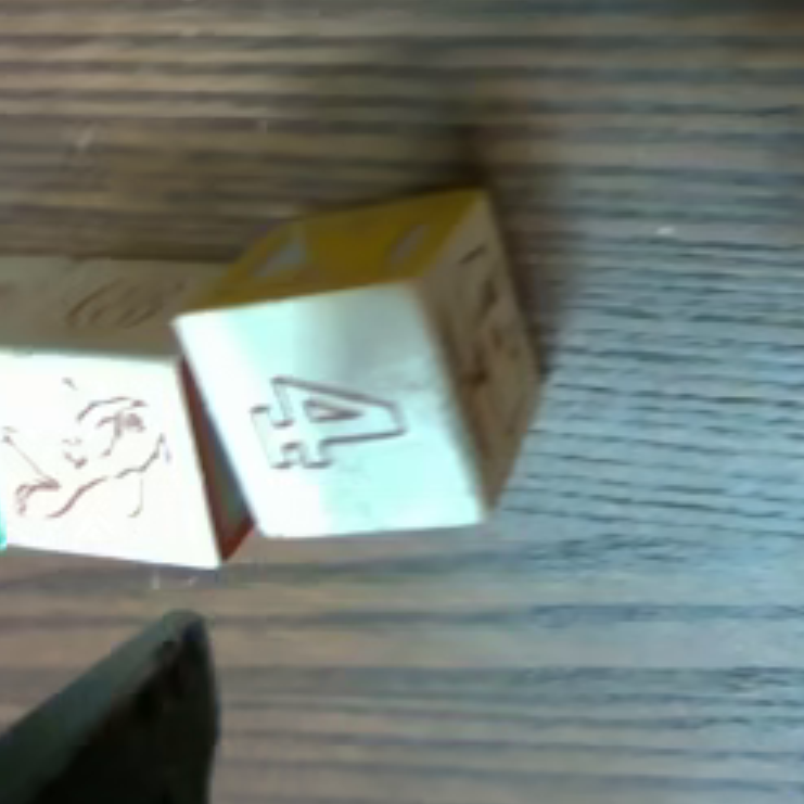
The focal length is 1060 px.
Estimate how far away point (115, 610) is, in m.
0.182
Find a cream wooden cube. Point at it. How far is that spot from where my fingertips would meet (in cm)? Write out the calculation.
Where the fingertips would meet: pixel (515, 673), depth ≈ 9.5 cm
Cream wooden cube: pixel (356, 333), depth ≈ 11.2 cm
Ahead = object depth - fingertip depth = 11.2 - 9.5 = 1.7 cm
Right of the fingertips ≈ -1.7 cm
Down from the fingertips ≈ -3.0 cm
Straight-line distance = sqrt(ahead^2 + right^2 + down^2) = sqrt(1.7^2 + (-1.7)^2 + (-3.0)^2) = 3.8 cm
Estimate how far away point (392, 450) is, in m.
0.116
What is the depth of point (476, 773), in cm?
17.7
